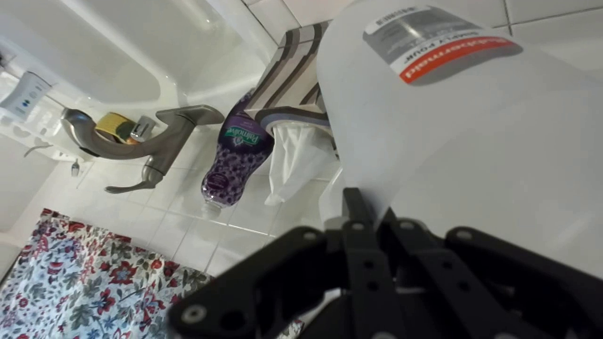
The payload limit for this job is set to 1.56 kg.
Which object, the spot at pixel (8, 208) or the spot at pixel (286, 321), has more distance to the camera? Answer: The spot at pixel (8, 208).
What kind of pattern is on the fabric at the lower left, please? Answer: A floral print
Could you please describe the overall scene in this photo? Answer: The photo shows a white tiled surface beside a white sink, with a metal faucet, a soap bottle and a striped tissue box on it. A large white container with a label fills much of the right side, just beyond the black gripper. A patterned cloth is visible at the lower left.
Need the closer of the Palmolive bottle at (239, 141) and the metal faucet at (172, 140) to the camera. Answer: The Palmolive bottle.
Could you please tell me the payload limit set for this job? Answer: 1.56 kg
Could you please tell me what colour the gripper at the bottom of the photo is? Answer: The gripper is black.
